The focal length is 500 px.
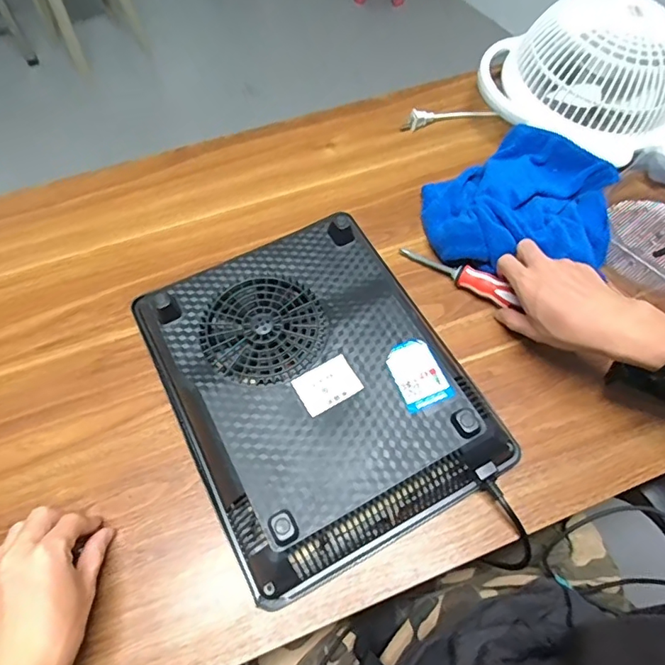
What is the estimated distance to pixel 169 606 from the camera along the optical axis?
0.435 meters

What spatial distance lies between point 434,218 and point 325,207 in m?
0.138

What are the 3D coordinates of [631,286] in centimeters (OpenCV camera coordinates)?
(34.1, -5.2, 57.4)

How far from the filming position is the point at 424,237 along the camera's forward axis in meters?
0.611

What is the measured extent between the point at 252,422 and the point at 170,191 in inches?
14.09

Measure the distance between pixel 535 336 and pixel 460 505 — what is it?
177 mm

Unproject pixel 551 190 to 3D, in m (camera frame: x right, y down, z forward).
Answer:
(0.264, -0.172, 0.608)

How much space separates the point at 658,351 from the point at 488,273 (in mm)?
192

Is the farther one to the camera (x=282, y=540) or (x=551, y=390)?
(x=551, y=390)

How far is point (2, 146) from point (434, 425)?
2.442 m

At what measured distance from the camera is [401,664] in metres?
0.540

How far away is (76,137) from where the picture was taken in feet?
7.245

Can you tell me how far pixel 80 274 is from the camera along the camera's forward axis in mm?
595

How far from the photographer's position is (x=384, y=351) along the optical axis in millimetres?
479

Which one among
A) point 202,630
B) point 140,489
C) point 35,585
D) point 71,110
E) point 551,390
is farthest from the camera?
point 71,110

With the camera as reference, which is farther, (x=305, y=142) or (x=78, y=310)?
(x=305, y=142)

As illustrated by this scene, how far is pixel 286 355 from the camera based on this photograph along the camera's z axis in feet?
1.596

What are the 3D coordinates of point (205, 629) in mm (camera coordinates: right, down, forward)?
(-108, 253, 429)

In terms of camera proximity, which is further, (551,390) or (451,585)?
(451,585)

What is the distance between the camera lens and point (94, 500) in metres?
0.472

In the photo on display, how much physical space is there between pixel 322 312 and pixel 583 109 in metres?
0.419

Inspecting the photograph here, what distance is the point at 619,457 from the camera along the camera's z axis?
0.489 m

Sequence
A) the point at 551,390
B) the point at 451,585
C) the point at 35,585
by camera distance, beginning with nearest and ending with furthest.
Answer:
the point at 35,585 < the point at 551,390 < the point at 451,585
